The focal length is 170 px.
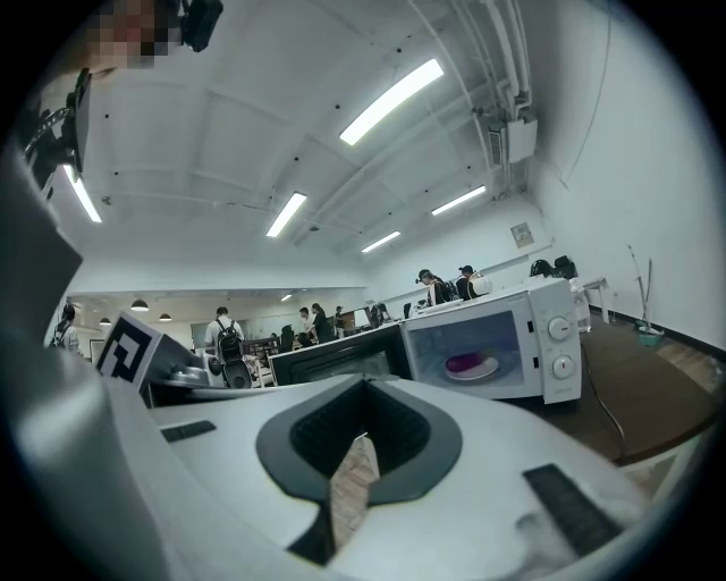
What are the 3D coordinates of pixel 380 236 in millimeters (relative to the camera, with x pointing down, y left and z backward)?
(-1451, -470, -4769)

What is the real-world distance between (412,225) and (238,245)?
14.470 feet

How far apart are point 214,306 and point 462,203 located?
6.49 metres

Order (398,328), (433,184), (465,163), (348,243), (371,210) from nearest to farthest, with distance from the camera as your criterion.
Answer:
(398,328) < (465,163) < (433,184) < (371,210) < (348,243)

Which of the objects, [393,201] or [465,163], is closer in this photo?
[465,163]

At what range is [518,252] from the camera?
3.04 m

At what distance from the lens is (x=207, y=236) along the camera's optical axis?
294.4cm

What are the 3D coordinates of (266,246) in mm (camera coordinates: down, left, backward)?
(-985, 2370, -3778)

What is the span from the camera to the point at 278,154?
2.07 metres

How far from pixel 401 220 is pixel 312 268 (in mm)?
2648

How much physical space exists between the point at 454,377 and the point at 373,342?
0.25 m

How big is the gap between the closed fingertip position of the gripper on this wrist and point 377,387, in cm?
2.5

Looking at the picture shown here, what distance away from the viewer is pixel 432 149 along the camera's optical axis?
7.551ft

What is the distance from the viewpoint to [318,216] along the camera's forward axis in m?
3.54

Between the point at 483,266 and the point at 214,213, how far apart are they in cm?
599.3

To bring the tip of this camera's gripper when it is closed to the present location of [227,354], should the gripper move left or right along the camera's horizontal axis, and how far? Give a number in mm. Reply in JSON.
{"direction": "left", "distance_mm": 1671}

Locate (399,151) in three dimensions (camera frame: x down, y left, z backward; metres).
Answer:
(-2.204, -0.579, -2.331)

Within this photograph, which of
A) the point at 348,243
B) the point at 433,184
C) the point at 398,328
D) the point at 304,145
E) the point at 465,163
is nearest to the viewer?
the point at 398,328

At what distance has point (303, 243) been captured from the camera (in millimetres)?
4418

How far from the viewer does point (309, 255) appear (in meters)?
4.47

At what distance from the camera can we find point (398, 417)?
69 millimetres

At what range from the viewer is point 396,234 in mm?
4214

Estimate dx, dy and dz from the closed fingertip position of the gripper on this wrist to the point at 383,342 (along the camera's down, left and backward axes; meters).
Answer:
(0.094, -0.060, -0.342)

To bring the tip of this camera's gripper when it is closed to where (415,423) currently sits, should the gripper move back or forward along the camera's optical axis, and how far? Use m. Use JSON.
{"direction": "back", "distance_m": 0.047}

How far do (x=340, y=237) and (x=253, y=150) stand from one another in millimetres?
2948

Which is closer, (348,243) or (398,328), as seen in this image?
(398,328)

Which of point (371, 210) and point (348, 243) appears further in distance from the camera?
point (348, 243)
